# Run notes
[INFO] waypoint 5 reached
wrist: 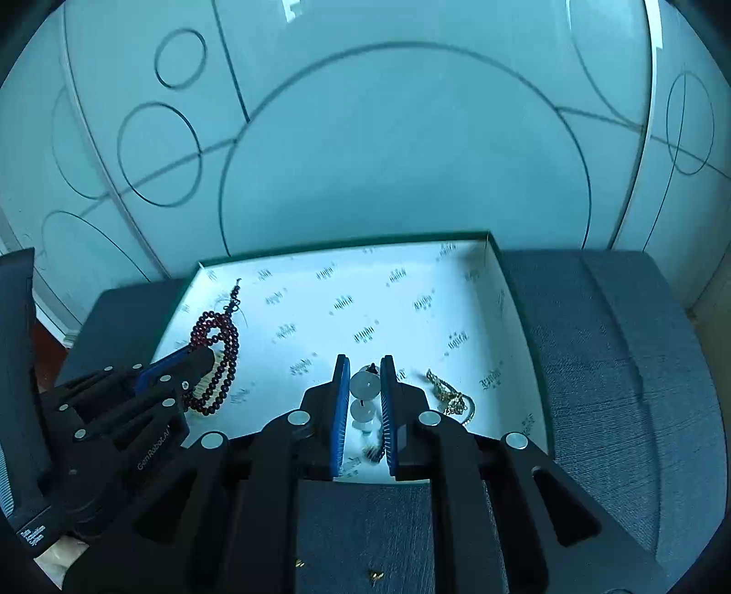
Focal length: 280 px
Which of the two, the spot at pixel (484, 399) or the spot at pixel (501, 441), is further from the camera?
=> I think the spot at pixel (484, 399).
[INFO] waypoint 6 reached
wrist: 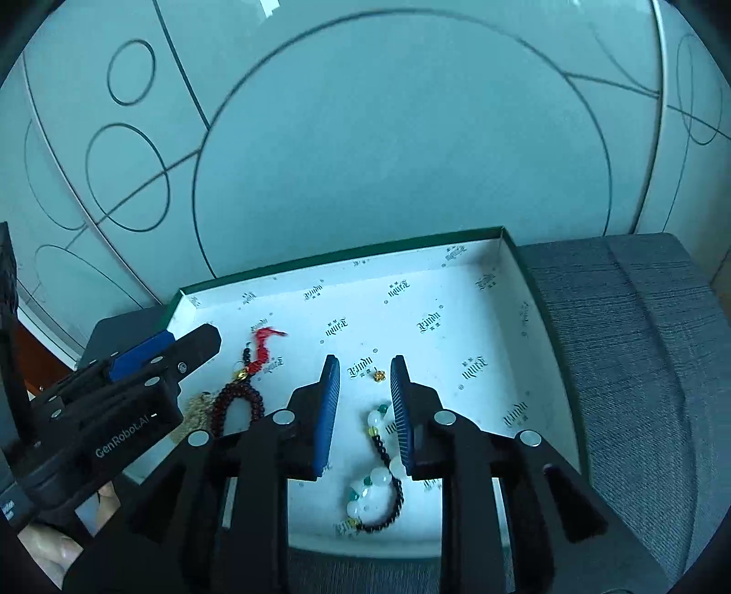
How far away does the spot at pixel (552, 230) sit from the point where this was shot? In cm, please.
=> It's roughly 25 centimetres from the lens.
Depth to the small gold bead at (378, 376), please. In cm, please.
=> Close to 19 centimetres.
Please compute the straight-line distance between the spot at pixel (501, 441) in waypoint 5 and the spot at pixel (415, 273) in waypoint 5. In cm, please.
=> Somewhere around 22 centimetres.
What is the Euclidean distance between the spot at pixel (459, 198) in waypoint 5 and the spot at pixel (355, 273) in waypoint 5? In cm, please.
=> Straight line: 14 centimetres.
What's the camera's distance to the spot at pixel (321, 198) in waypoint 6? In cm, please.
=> About 24 centimetres.
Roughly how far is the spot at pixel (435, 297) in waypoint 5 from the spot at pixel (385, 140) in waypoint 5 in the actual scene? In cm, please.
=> Around 15 centimetres.
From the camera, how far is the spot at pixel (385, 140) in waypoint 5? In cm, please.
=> 24 centimetres from the camera.
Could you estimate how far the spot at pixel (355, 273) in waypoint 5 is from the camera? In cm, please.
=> Somewhere near 28 centimetres.
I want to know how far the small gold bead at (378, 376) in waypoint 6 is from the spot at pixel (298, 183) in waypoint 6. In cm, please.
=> 17 centimetres or so.
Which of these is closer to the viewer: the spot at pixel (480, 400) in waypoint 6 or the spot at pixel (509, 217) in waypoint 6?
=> The closer one is the spot at pixel (480, 400) in waypoint 6.
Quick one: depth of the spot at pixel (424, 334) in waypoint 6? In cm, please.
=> That's 20 centimetres.
